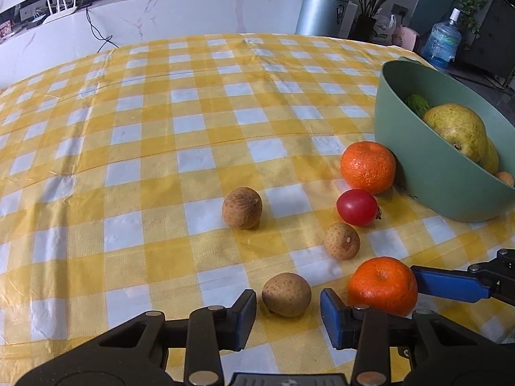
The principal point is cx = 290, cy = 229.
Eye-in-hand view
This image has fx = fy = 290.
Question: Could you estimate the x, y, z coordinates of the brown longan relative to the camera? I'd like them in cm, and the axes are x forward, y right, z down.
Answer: (15.3, 0.0, 3.6)

